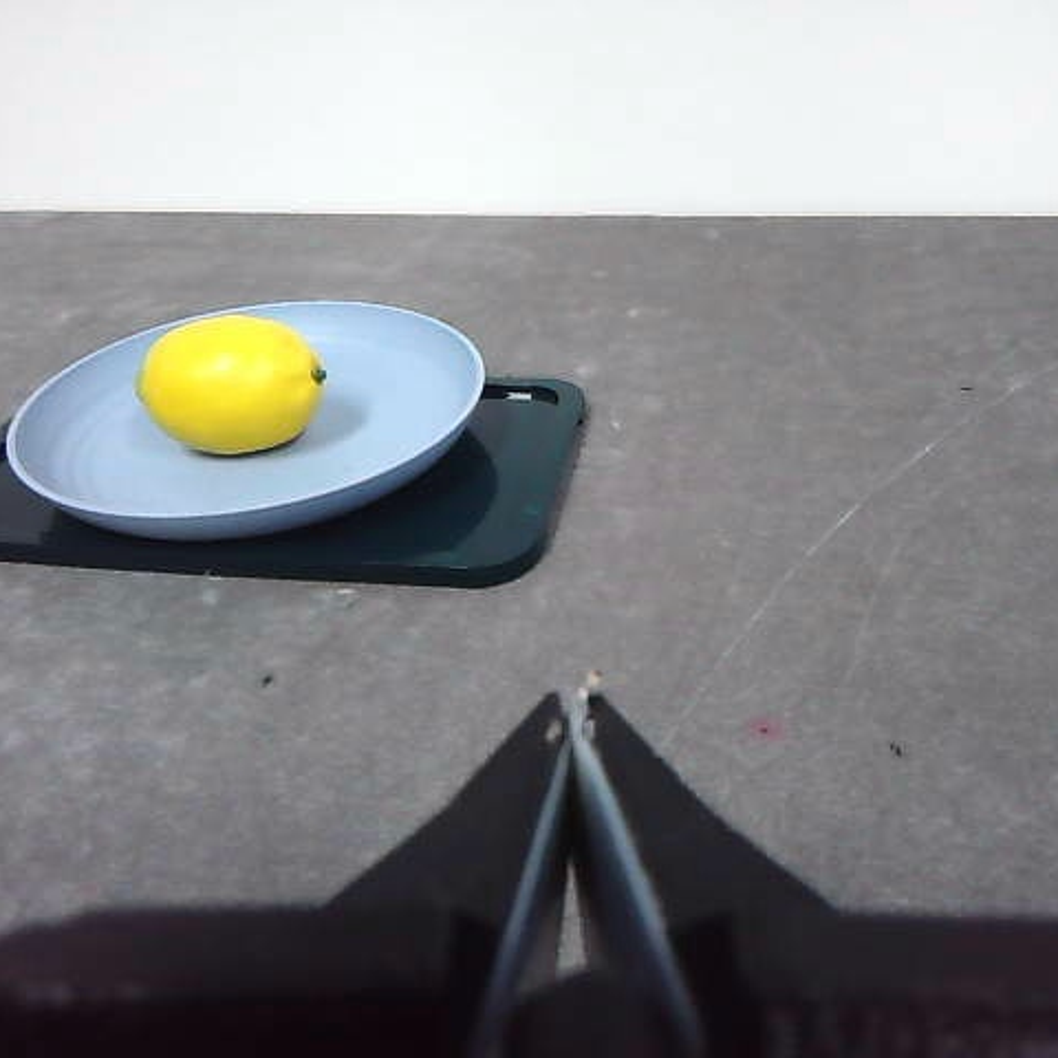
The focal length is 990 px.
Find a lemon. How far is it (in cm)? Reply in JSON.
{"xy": [234, 384], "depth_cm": 39.8}
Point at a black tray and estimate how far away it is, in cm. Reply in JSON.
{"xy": [490, 497], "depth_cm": 40.3}
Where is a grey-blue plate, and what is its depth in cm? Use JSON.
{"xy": [415, 395], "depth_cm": 45.8}
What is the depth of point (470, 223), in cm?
73.8
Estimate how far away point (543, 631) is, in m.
0.339
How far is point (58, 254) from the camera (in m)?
0.713
